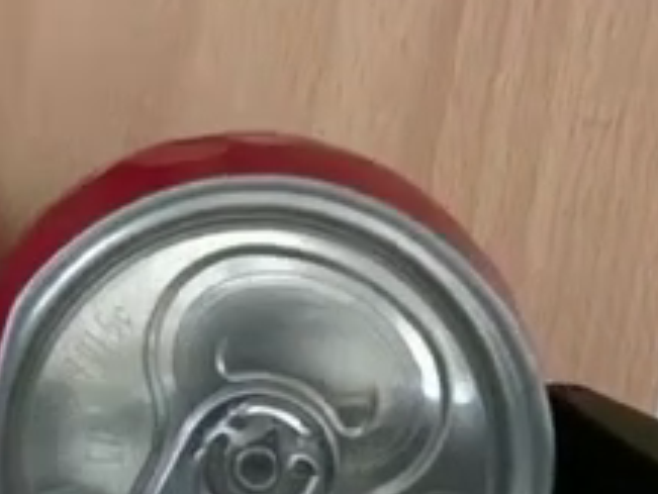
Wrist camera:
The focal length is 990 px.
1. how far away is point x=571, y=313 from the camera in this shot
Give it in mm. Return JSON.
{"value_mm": 215}
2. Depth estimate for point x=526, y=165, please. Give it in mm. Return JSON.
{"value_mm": 215}
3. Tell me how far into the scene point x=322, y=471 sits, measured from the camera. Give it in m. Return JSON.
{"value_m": 0.085}
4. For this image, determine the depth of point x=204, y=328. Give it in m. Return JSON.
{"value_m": 0.083}
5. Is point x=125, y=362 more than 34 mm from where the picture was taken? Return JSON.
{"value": true}
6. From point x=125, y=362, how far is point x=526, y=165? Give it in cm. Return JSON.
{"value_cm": 14.6}
